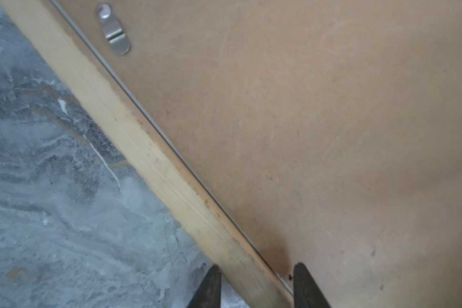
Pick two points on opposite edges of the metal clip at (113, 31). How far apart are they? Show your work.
Real size ≈ 2.6 cm
Edges: (98, 4), (125, 53)
Size in the image = √((125 - 98)² + (53 - 4)²) = 56 px
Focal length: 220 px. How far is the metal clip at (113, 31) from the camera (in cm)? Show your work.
Depth = focal length · real size / size in the image = 220 · 2.6 / 56 = 10.2 cm
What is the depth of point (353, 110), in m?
0.113
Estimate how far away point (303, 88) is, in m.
0.111
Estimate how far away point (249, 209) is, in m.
0.108
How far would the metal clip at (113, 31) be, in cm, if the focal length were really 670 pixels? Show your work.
Depth = focal length · real size / size in the image = 670 · 2.6 / 56 = 31.1 cm
